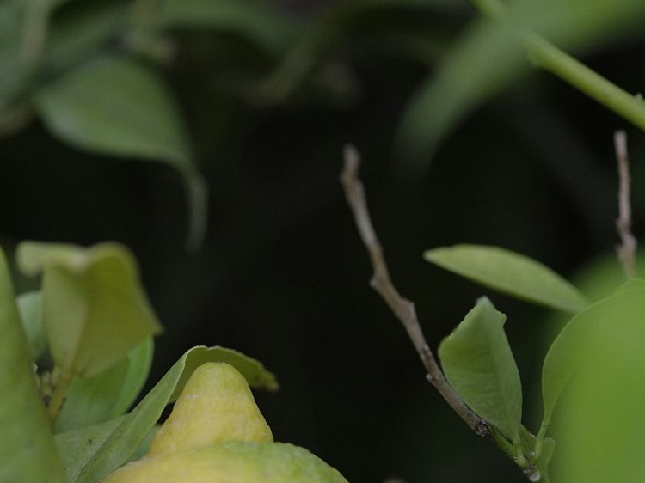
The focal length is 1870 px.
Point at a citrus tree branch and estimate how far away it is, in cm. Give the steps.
Pixel: (392, 291)
Opposite edges: (343, 152), (475, 433)
Apparent size = sqrt((475 - 343)**2 + (433 - 152)**2) = 310 px
Actual size ~ 7.1 cm
Distance from the camera = focal length * actual size / apparent size = 1870 * 7.1 / 310 = 42.8 cm
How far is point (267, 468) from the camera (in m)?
0.372
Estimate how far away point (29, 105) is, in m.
0.644
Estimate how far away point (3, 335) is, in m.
0.351
